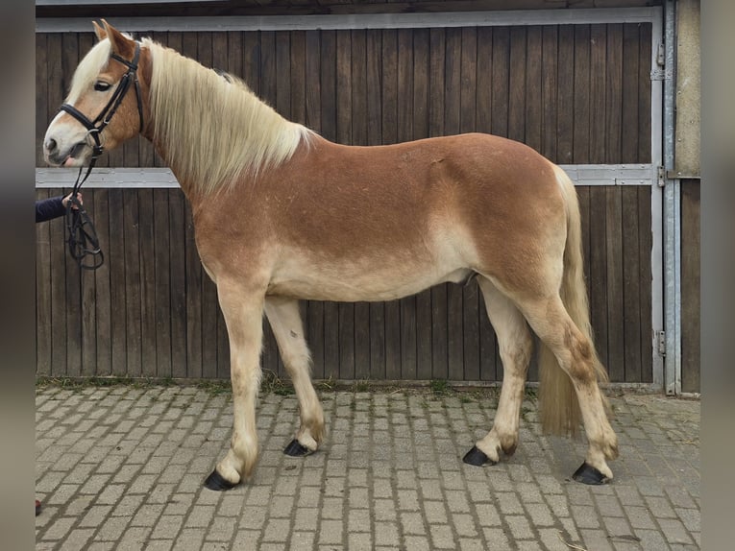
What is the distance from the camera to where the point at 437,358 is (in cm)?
494

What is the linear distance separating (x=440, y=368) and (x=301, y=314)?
4.18 feet

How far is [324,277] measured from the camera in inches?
131

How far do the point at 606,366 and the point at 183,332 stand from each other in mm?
3610

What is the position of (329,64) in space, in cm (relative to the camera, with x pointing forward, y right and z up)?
(484, -32, 176)

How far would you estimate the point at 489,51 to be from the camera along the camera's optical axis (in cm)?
475

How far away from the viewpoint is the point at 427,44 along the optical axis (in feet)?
15.7

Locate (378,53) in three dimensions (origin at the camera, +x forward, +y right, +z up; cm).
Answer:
(481, 9, 184)

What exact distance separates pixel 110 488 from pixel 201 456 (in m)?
0.58

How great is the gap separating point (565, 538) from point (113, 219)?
4245 millimetres

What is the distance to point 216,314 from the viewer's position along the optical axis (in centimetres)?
502

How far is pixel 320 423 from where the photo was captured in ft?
12.2

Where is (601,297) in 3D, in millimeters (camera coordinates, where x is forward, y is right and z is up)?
(4823, 1950, -180)

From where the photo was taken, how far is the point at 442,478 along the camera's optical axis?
3314 millimetres

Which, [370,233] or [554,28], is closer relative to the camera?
[370,233]

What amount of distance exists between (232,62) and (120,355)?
2.71 metres

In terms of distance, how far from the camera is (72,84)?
10.0ft

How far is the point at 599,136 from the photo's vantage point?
4.74 metres

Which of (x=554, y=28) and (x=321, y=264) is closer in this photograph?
(x=321, y=264)

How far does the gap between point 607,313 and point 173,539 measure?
3705 millimetres

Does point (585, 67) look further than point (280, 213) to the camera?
Yes
